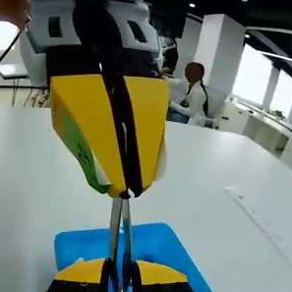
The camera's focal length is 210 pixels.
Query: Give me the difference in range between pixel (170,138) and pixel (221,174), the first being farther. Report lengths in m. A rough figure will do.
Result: 0.14 m
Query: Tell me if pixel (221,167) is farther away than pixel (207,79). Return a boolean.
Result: false
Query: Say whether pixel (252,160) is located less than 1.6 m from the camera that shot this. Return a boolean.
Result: true
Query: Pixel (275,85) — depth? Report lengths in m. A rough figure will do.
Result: 5.07 m
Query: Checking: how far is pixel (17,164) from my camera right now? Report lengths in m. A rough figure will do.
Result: 0.32 m
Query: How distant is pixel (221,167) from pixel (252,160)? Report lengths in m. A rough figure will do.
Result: 0.24 m
